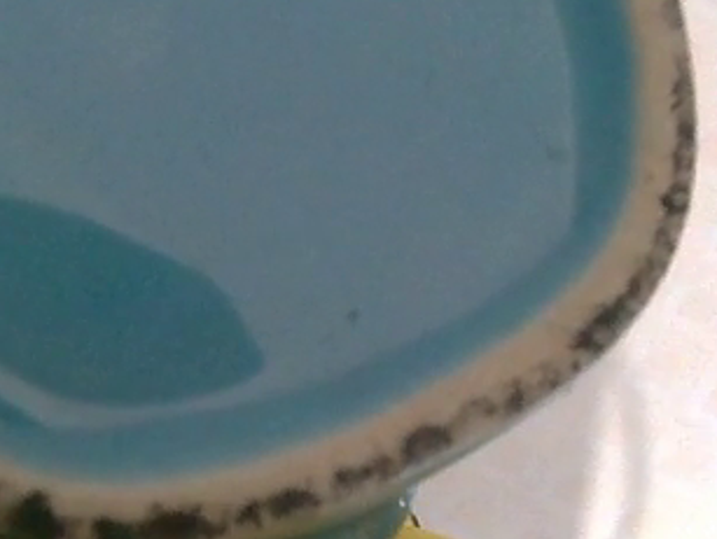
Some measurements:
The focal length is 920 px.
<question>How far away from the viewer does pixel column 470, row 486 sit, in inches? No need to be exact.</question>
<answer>Close to 24 inches.</answer>
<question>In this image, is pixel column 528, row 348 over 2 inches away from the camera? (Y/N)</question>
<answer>Y</answer>
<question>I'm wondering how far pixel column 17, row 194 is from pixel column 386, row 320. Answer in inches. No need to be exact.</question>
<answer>About 1 inch apart.</answer>
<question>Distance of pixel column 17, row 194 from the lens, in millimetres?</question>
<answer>Close to 56 millimetres.</answer>
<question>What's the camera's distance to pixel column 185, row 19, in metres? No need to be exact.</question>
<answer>Estimated at 0.06 metres.</answer>
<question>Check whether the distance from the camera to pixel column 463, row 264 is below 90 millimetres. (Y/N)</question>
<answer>Y</answer>
